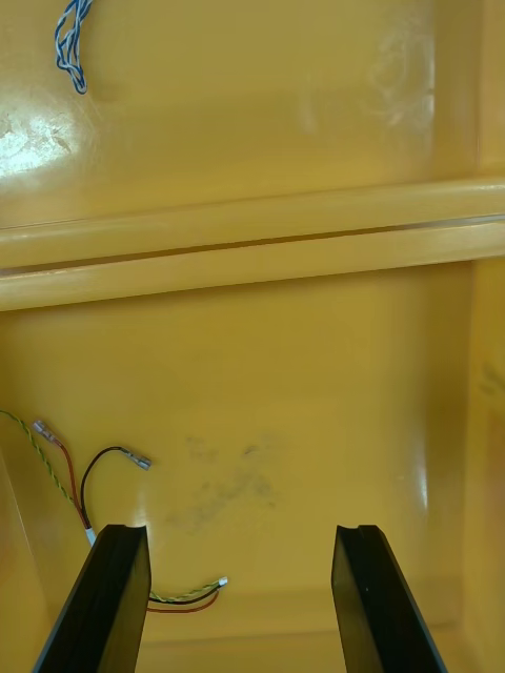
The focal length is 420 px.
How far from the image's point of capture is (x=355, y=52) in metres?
0.208

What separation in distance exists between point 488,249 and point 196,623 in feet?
1.029

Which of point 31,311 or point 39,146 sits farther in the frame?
point 31,311

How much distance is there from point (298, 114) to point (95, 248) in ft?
0.421

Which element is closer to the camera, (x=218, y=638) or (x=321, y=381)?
(x=321, y=381)

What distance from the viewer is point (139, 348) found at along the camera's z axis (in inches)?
9.85

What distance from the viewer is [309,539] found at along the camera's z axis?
28.4 centimetres

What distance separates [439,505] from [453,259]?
7.30 inches

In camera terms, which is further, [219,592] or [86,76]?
[219,592]

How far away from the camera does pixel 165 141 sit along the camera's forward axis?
220 millimetres

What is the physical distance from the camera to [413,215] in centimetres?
16.6

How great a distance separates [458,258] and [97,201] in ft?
0.603

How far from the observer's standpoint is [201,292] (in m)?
0.241

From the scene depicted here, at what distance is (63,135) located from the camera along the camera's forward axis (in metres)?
0.219

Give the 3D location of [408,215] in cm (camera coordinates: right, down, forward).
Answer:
(6.6, -4.9, 16.6)

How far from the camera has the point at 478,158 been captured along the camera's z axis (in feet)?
0.721

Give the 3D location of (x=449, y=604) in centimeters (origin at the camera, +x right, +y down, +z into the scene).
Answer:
(15.0, 19.5, 29.8)
